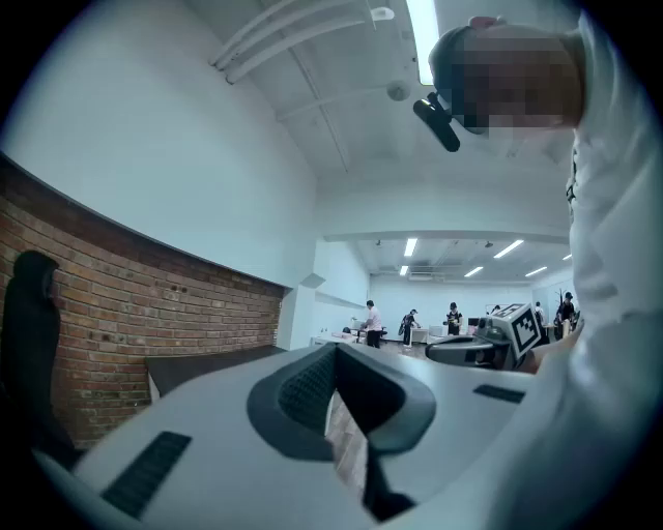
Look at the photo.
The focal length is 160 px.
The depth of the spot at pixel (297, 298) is 1.7 metres.
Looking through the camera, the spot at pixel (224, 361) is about 0.8 metres away.
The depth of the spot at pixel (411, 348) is 4.7 metres.
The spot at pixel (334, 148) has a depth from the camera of 1.7 metres.
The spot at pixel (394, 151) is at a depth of 1.8 metres.
